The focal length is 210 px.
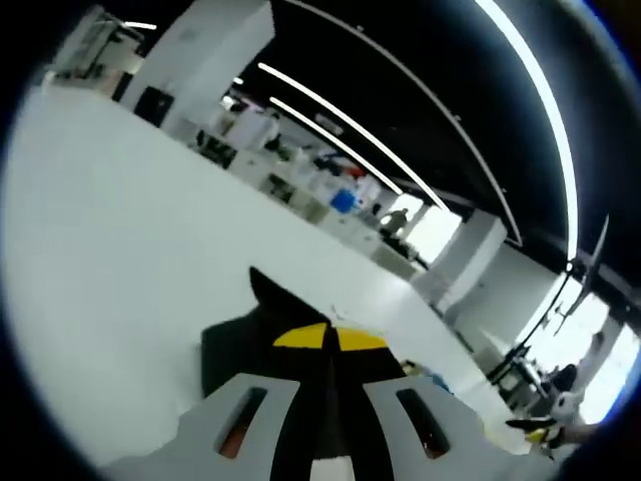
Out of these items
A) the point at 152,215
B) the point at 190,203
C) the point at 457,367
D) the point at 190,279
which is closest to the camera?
the point at 190,279

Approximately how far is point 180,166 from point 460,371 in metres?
1.09

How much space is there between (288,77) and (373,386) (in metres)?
5.02

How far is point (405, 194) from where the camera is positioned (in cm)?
585.5

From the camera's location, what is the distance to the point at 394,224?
4.66 meters

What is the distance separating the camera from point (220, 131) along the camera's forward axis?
1.82m

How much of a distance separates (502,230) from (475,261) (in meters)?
1.04

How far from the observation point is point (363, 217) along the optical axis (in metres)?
4.44

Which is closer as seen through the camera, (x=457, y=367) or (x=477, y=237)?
(x=457, y=367)

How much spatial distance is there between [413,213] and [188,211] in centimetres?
596.3

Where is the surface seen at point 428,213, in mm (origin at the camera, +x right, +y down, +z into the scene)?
(2824, -601, 5583)

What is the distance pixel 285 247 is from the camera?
0.55m

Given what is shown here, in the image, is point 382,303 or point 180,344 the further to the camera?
point 382,303

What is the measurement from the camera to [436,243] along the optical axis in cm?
488.0

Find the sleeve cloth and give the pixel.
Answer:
[235, 336]

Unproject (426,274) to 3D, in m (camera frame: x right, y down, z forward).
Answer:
(1.291, 0.517, 2.588)

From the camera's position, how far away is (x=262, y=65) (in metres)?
3.46

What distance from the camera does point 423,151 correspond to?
12.509ft
